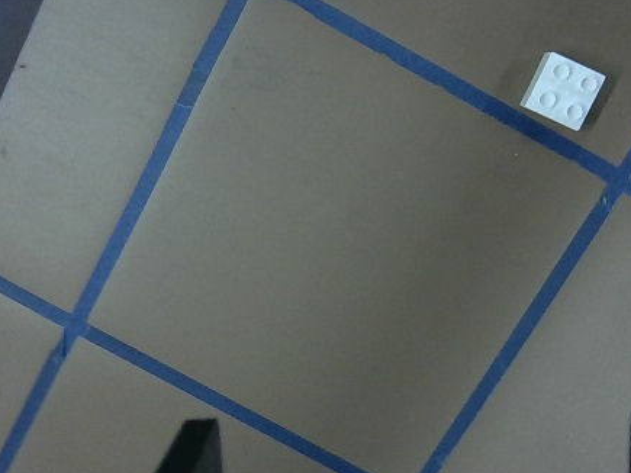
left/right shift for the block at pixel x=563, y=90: 8.9 centimeters right.
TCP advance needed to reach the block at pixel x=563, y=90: 20.8 centimeters.
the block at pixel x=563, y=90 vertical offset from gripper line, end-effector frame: 8.7 centimeters up.
